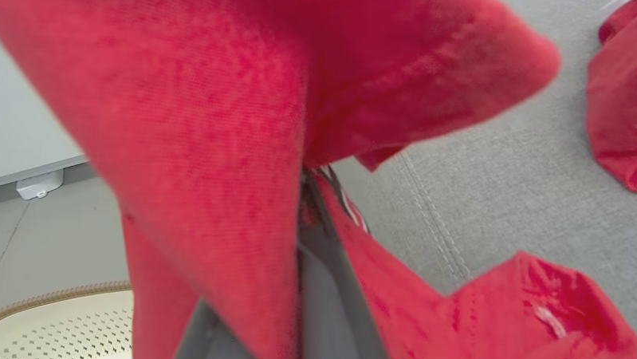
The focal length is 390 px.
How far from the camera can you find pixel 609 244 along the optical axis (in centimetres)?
20.4

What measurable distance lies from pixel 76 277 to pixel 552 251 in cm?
73.2

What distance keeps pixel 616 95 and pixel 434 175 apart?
0.108 m

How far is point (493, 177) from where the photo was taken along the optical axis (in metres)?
0.251

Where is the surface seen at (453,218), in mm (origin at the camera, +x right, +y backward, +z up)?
(82, -249, -24)

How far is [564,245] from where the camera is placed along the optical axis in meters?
0.211

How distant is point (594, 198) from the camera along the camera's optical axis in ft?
0.727

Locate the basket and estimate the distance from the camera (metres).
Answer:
(42, 351), 0.500 metres

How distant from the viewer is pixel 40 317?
46.9 centimetres

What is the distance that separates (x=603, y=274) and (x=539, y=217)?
41mm

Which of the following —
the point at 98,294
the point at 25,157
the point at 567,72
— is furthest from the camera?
the point at 25,157

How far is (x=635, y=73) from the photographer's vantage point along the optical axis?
0.627 ft

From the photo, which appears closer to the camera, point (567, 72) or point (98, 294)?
point (567, 72)

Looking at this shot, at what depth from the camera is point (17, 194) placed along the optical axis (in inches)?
33.14

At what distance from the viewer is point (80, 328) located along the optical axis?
0.497 meters

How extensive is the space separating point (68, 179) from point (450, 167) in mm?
894

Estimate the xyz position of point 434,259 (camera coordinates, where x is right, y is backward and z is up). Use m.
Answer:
(0.070, -0.247, -0.049)

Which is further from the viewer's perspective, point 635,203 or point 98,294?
point 98,294

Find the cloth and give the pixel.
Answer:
[226,72]
